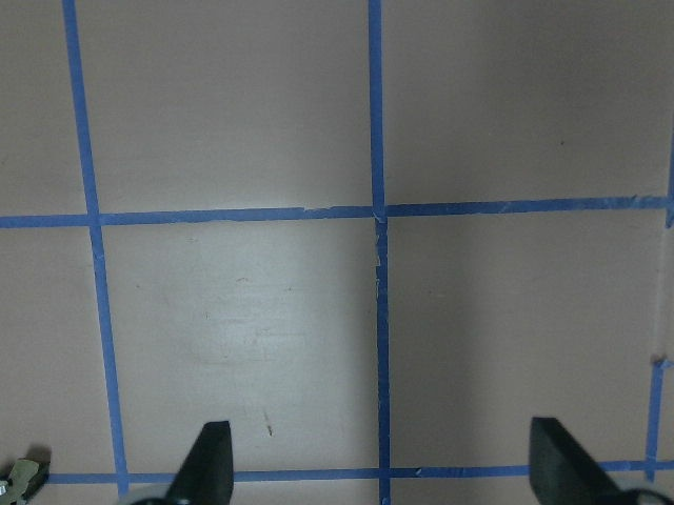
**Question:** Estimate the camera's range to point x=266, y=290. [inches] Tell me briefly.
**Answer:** Depth: 16.6 in.

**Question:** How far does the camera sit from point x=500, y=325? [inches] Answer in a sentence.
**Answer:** Its depth is about 16.6 in.

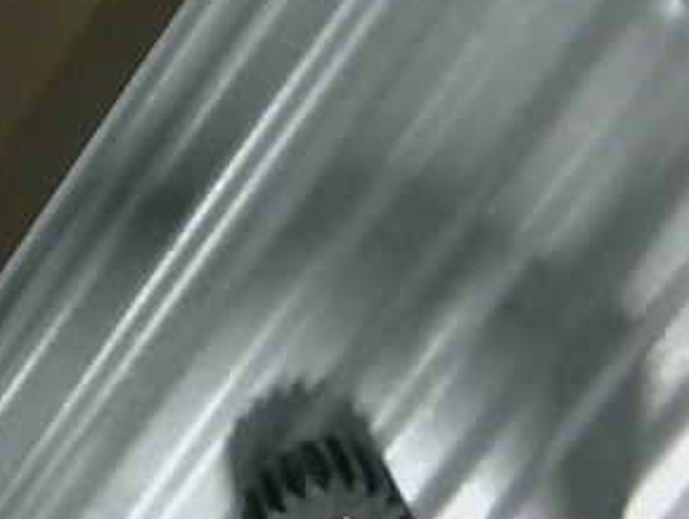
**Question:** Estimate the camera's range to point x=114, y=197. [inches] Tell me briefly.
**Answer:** Depth: 5.3 in.

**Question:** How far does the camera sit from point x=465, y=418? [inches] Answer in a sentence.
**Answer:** Its depth is about 5.8 in.

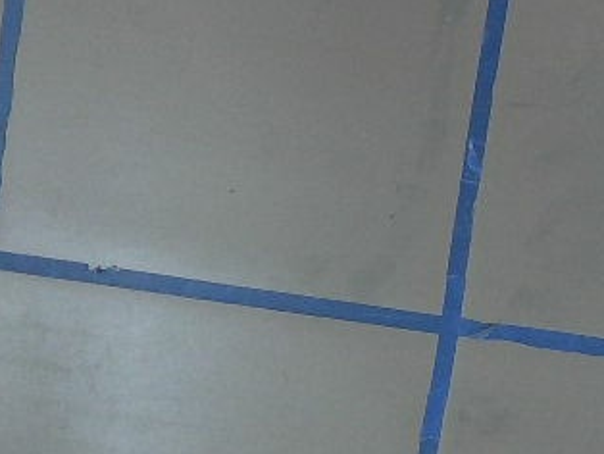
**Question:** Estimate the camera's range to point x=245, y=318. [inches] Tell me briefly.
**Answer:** Depth: 18.8 in.

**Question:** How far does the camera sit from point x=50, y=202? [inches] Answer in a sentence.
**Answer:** Its depth is about 19.1 in.

